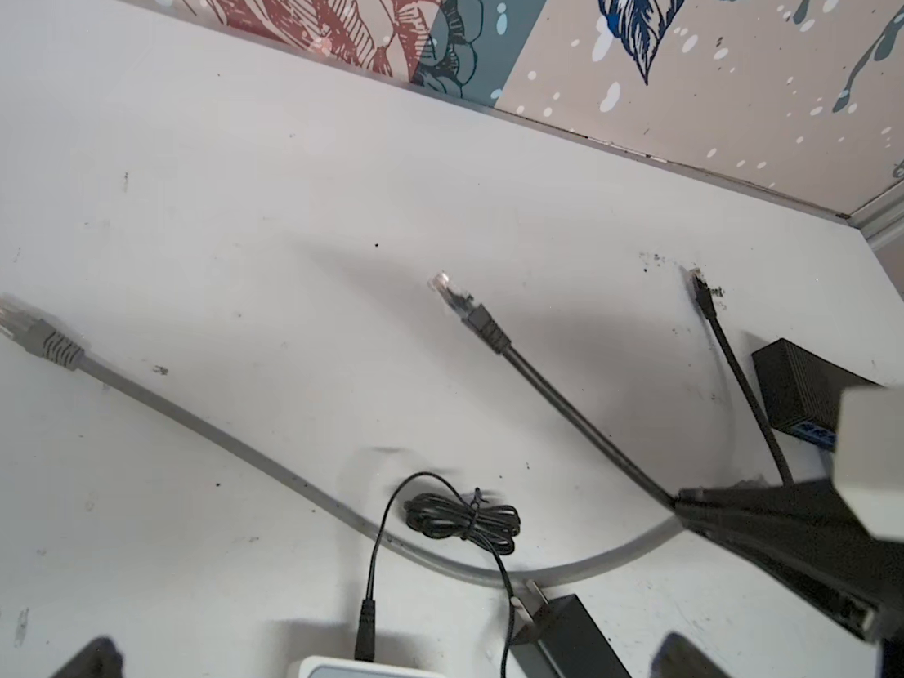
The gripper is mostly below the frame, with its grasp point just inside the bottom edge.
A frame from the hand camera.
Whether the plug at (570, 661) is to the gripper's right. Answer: Yes.
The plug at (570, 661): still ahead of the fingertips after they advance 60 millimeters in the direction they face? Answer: Yes.
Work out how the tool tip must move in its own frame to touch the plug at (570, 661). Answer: Right: 87 millimeters / down: 146 millimeters / forward: 102 millimeters.
